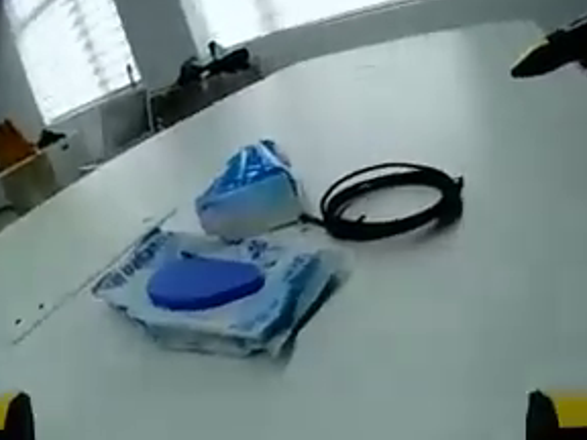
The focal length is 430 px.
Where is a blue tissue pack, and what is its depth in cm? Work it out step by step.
Position in the image: (249, 188)
Edge pixels: (194, 209), (293, 176)
Apparent span = sqrt((293 - 194)^2 + (209 - 176)^2) = 104 px
Actual span: about 10.6 cm
Depth = focal length * actual span / apparent span = 430 * 10.6 / 104 = 43.8 cm
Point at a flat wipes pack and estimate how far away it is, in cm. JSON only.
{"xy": [219, 288], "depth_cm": 32.4}
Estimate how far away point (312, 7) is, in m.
2.486
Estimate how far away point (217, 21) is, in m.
2.813
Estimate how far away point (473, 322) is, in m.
0.233
